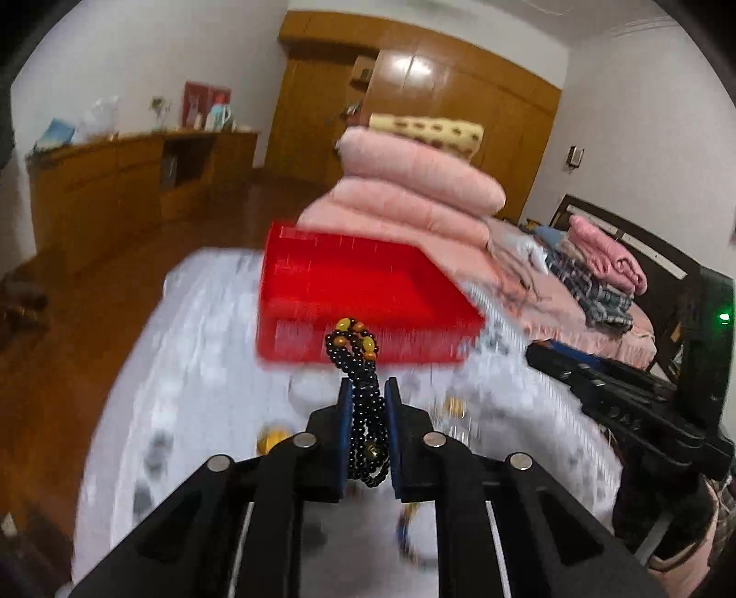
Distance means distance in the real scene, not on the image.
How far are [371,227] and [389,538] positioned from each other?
858mm

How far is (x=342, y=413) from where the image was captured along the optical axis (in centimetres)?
9.2

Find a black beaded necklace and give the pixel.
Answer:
[363, 405]

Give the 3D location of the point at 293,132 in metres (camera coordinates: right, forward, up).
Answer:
(-1.016, 3.180, 2.456)

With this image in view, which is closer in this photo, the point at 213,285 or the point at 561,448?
the point at 561,448

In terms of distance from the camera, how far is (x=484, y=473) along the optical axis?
66mm

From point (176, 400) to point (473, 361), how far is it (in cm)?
33.3

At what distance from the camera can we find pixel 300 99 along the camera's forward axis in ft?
9.558

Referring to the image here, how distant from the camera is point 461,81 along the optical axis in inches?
90.79

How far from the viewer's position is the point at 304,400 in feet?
0.766

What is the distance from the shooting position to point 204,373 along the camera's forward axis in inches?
8.67

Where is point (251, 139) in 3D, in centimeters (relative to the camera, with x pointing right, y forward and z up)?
(-109.9, 213.0, 164.1)

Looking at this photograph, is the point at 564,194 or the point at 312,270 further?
the point at 564,194

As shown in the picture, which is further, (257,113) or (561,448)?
(257,113)

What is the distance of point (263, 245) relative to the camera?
1.577m

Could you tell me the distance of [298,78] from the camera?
9.012ft

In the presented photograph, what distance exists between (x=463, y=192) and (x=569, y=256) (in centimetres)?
64.1

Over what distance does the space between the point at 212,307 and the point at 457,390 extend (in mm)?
295
